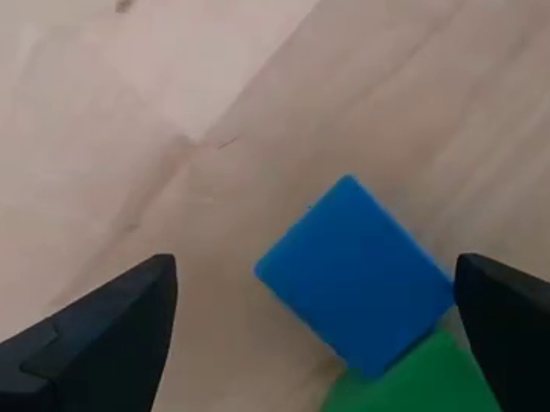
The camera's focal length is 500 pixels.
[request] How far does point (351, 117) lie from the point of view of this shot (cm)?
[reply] 12.9 cm.
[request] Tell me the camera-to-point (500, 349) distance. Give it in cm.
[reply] 8.9 cm.
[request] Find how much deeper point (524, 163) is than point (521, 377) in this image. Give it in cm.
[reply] 4.6 cm.
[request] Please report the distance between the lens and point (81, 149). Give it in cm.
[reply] 13.0 cm.
